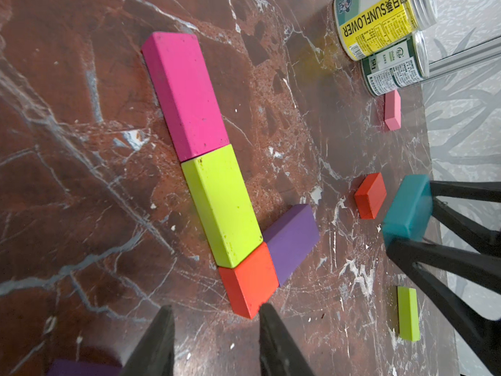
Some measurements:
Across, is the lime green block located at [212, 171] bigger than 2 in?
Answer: No
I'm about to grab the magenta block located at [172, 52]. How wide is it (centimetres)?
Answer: 3.1
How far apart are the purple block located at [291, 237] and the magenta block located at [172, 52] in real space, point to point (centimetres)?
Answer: 13.1
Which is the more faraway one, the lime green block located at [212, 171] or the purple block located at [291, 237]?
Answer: purple block
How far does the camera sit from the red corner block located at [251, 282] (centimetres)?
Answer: 13.8
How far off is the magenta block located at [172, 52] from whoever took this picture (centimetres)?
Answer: 12.2
